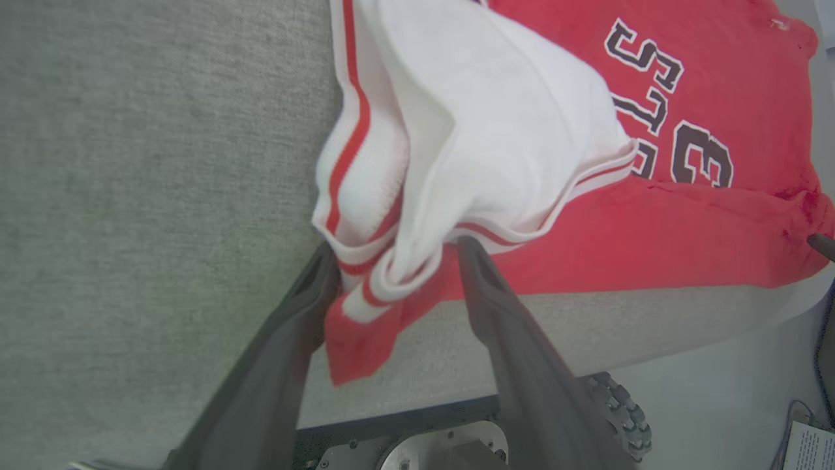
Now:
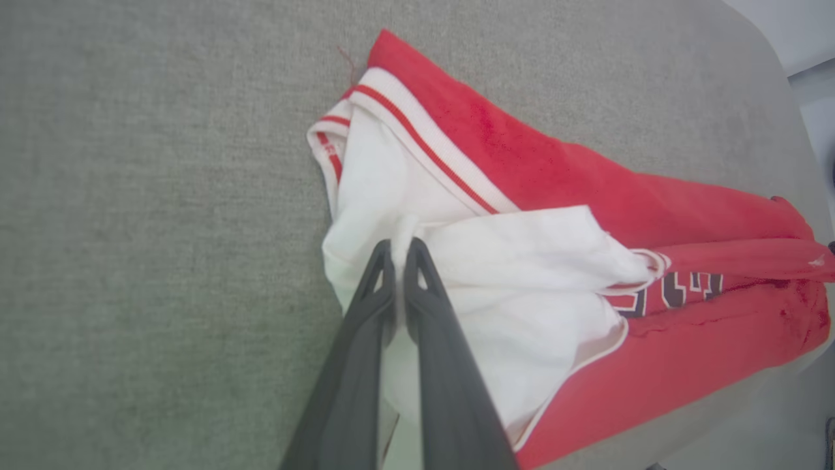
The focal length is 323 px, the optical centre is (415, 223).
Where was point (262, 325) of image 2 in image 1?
[233, 47]
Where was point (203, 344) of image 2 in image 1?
[164, 50]
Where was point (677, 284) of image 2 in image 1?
[687, 164]
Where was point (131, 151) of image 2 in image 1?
out of view
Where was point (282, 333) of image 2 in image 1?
[255, 64]
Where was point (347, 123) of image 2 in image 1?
out of view
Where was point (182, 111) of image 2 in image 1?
out of view
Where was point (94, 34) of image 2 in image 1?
out of view
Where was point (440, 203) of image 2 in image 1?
out of view
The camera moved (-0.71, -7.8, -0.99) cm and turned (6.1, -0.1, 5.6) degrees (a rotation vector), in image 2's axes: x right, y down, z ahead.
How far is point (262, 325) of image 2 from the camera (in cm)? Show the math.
Match in image 1: (233, 47)
Lens distortion: small
Without the rotation = (233, 47) rotated by (-6.1, 0.1, -5.6) degrees = (228, 107)
Disparity in y = 107 - 325 = -218 px
Pixels from centre = 107 - 223 = -116 px
Depth = (focal length * move down - pixels from centre * move ahead) / disparity = (323 * (-7.8) - (-116) * (-0.99)) / (-218) = (-2519.4 - 114.84) / (-218) = -2634.24 / (-218) = 12.1 cm
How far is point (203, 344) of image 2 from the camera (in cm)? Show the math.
Match in image 1: (164, 50)
Lens distortion: too large to triangulate
Estimated depth: about 11.1 cm
